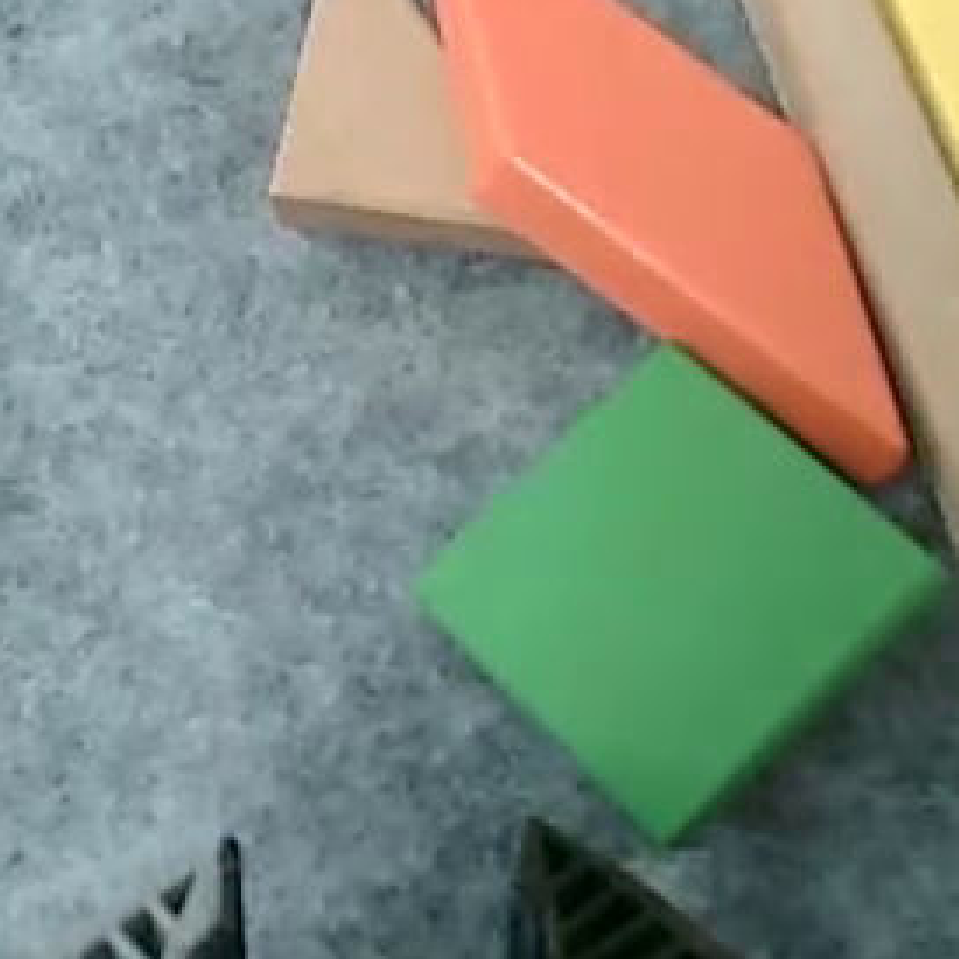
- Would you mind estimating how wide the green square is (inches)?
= 1.3
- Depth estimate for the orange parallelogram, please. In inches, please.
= 5.8
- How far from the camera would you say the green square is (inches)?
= 5.3
